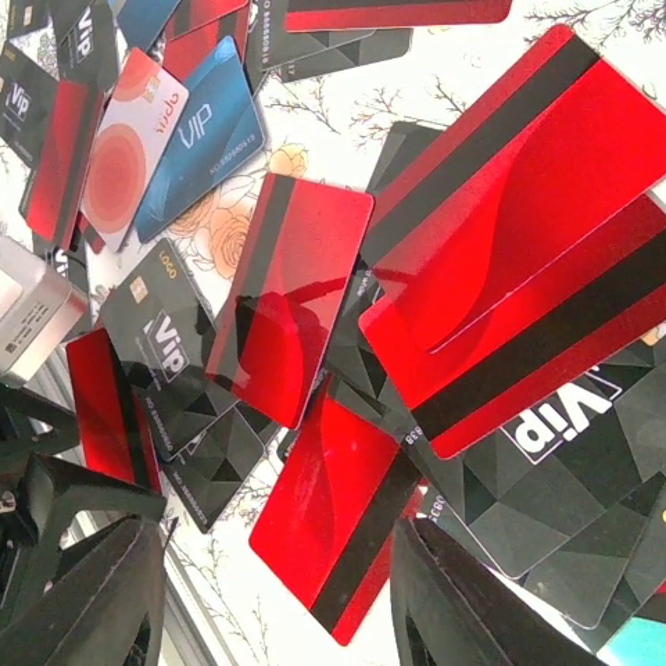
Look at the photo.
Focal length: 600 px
A tray lid slides in from the camera's right side. Which is hidden last: the black Vip card @ <154, 315> or the large red card @ <562, 144>?
Answer:
the black Vip card
If the column index for the black Vip card @ <154, 315> were accidentally copied from the large red card @ <562, 144>, would it be too large or too small, with columns numbered left to right?
Answer:
too large
A rangefinder aimed at the large red card @ <562, 144> accidentally measured the black Vip card @ <154, 315> instead. Is the resulting reading for the large red card @ <562, 144> too low or too high?
Answer:
too high
